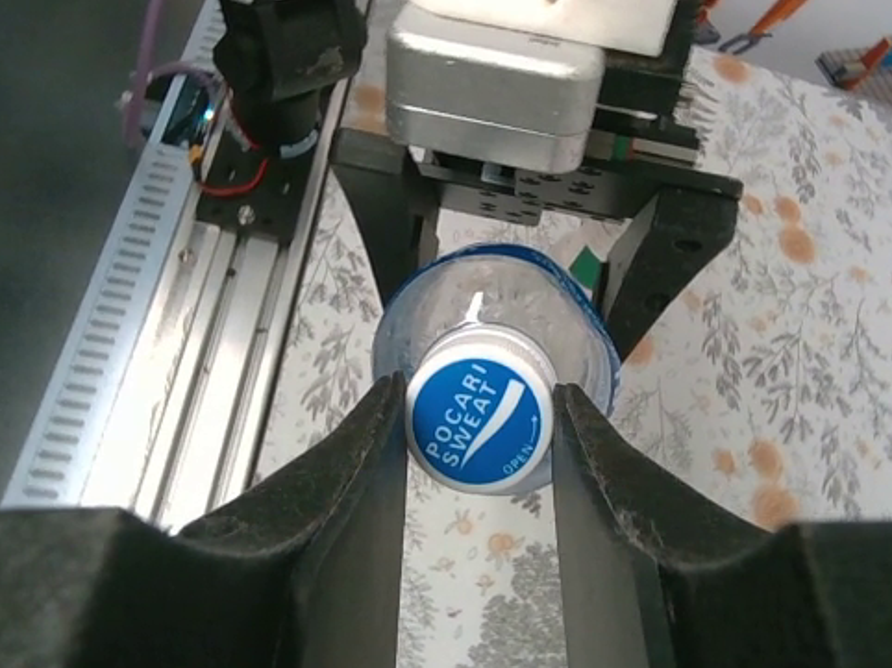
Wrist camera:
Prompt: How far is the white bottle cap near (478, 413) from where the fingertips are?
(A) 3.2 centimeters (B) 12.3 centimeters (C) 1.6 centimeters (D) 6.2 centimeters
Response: (C)

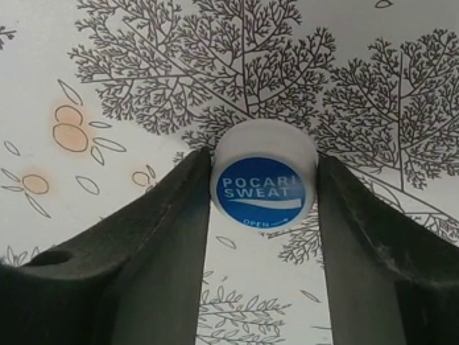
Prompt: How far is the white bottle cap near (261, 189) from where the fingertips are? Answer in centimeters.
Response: 1.3 centimeters

